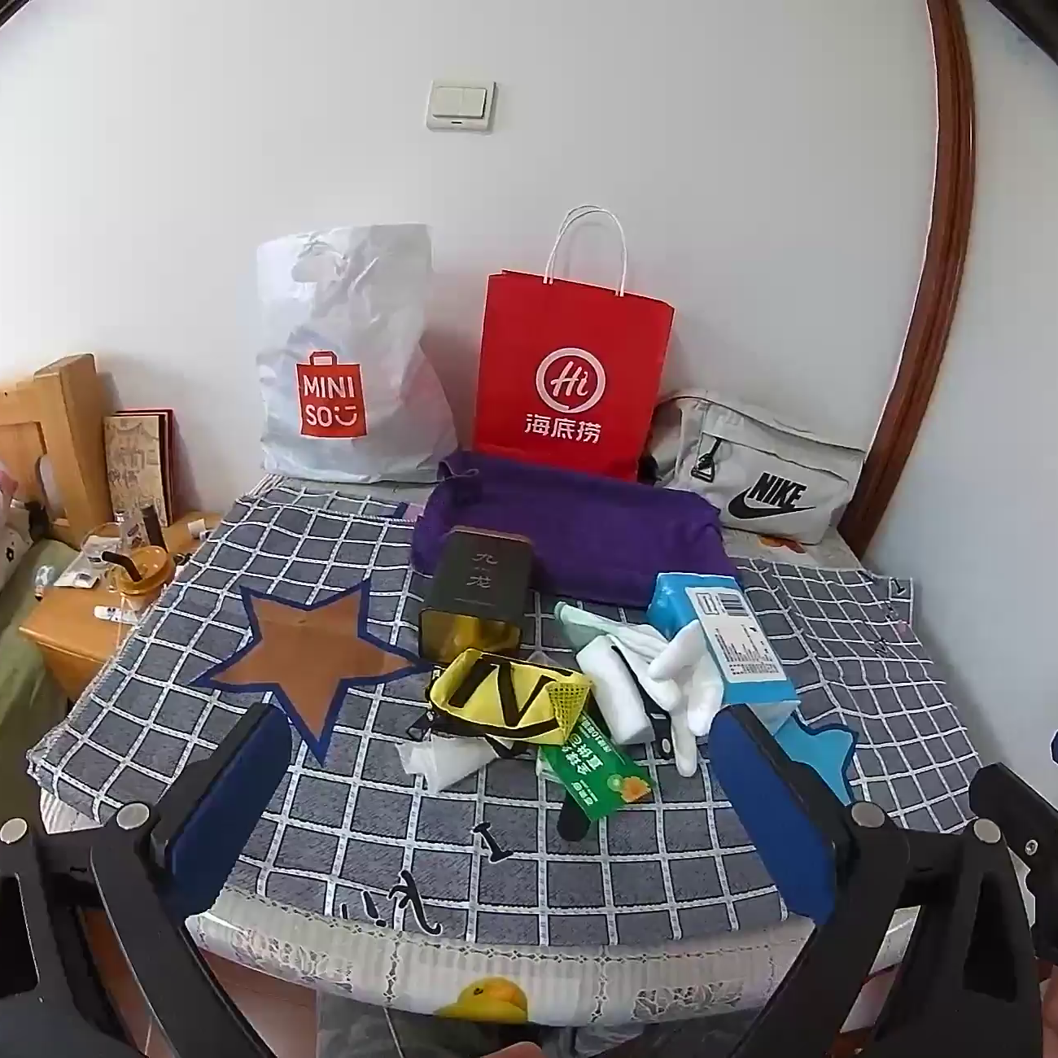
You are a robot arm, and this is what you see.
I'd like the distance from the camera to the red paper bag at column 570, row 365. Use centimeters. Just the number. 57.4
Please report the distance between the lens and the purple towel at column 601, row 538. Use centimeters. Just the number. 58.8
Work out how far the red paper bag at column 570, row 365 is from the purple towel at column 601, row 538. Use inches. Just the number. 8.5
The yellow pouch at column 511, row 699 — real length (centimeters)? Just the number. 10.5
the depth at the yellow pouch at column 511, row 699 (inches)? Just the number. 13.3
